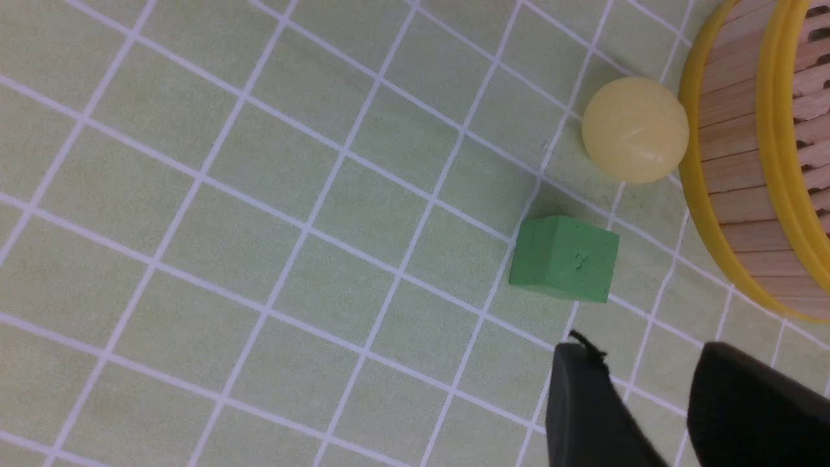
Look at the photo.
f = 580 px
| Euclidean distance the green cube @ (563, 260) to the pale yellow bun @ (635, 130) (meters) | 0.079 |
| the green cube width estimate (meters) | 0.048 |
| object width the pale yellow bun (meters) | 0.053 |
